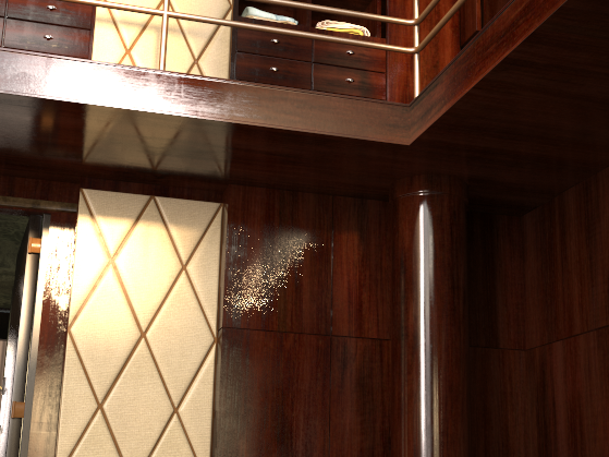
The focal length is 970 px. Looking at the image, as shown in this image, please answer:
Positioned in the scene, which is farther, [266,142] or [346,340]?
[346,340]

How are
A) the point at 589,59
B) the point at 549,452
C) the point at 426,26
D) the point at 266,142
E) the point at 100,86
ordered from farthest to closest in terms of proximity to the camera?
the point at 426,26
the point at 549,452
the point at 266,142
the point at 100,86
the point at 589,59

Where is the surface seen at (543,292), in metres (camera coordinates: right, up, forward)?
(1.02, -0.27, 4.13)

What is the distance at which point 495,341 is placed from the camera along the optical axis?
13.8 feet

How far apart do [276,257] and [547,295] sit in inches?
45.5

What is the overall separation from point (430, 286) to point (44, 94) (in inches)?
63.5

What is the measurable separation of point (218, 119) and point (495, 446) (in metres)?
1.83

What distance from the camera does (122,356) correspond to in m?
3.82

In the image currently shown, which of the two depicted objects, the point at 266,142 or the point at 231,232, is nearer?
the point at 266,142

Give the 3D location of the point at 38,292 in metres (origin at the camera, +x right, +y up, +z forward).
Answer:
(-1.09, -0.26, 3.95)

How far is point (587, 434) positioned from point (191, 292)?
65.2 inches

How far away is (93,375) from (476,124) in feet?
5.75

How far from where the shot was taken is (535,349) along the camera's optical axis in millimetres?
4134

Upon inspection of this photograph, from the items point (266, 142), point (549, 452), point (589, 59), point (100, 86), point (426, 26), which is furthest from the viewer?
point (426, 26)

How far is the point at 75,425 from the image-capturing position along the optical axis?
3707 millimetres

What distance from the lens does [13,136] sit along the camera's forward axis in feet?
11.8

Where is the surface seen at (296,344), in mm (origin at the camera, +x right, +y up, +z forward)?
(-31, -472, 3939)

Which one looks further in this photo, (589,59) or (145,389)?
(145,389)

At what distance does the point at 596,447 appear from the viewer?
11.9 ft

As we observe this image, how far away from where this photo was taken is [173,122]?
3424 mm

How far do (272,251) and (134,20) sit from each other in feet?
3.90

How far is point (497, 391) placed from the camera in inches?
163

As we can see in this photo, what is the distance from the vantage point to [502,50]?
2913mm
